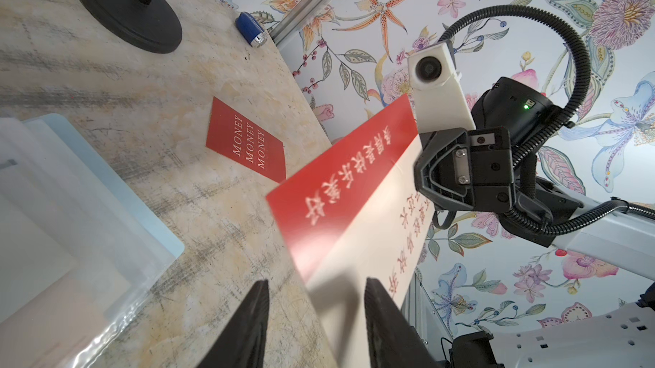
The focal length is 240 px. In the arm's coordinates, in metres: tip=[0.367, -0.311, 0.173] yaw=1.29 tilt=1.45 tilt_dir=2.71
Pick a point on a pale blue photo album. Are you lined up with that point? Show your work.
Pale blue photo album: at (89, 155)
Where the gripper would land if it went straight down: (319, 293)
Offset right in the image ≈ -0.102 m
Offset up in the image ≈ 0.112 m
Image right, in the arm's axes = (cos(yaw), sin(yaw)) = (cos(1.29), sin(1.29)) = (0.277, 0.961)
Image up, in the arm's axes = (-sin(yaw), cos(yaw)) = (-0.961, 0.277)
Move = offset right × image right + offset up × image up = -0.102 × (0.277, 0.961) + 0.112 × (-0.961, 0.277) = (-0.136, -0.067) m
Target = tip + move = (0.367, -0.311) + (-0.136, -0.067) = (0.231, -0.378) m
Length of the move = √((-0.136)² + (-0.067)²) = 0.152 m
Lined up (within 0.02 m)? 0.152 ≥ 0.02, so no
